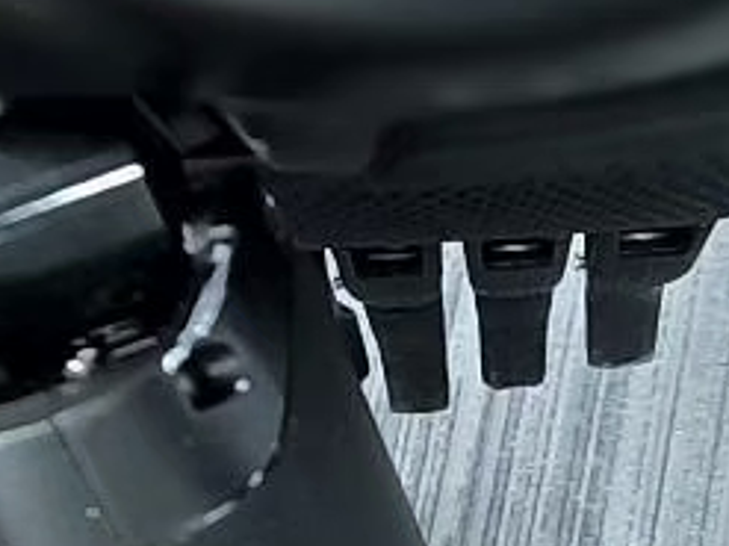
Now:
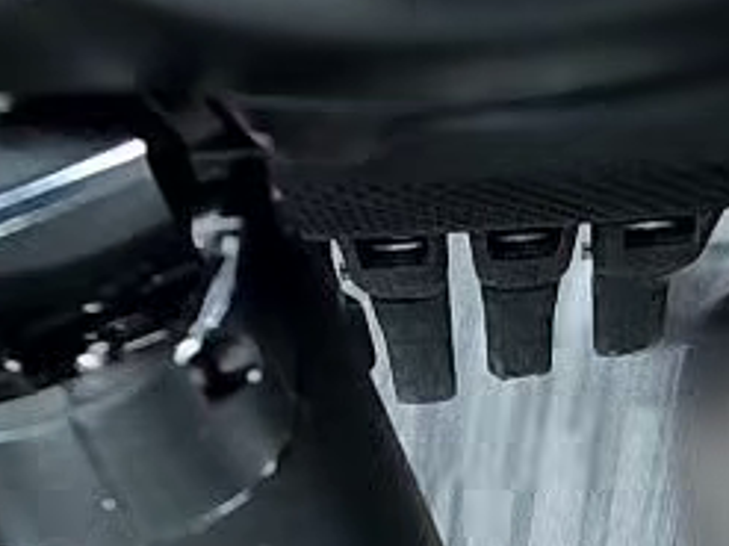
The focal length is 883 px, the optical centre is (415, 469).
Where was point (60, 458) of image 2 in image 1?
moved
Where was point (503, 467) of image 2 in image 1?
out of view
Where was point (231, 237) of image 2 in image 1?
on the gripper
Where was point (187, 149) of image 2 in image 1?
on the gripper
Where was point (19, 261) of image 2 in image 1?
on the gripper
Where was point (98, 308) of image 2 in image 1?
on the gripper
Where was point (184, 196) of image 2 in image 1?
on the gripper
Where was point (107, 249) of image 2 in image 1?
on the gripper
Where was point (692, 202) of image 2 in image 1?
on the gripper
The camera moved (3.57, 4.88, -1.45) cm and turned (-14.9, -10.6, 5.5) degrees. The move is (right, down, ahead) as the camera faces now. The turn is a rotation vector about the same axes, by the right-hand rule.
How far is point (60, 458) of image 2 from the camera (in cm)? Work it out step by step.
Same point in image 1: it moved, so can't triangulate
Depth ≈ 6.2 cm
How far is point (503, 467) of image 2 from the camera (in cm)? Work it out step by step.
Same point in image 1: out of view, so can't triangulate
Depth ≈ 65.0 cm
